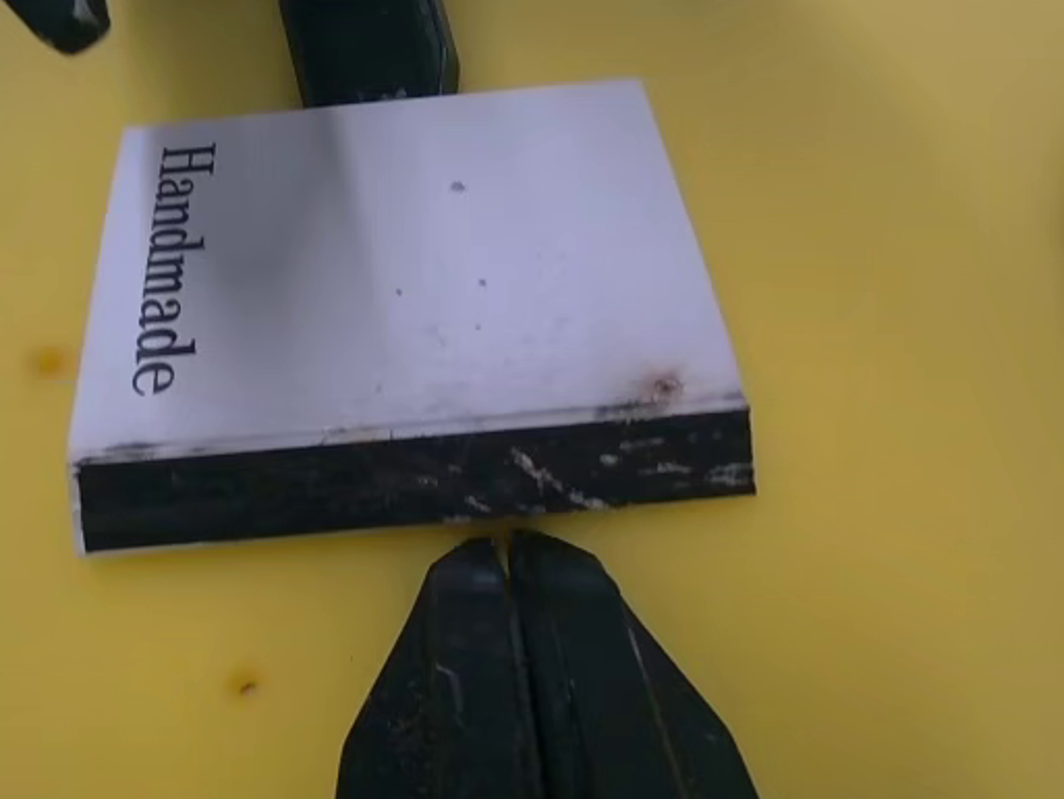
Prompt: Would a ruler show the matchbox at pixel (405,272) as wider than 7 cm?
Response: yes

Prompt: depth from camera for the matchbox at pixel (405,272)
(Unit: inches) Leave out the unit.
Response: 4.3

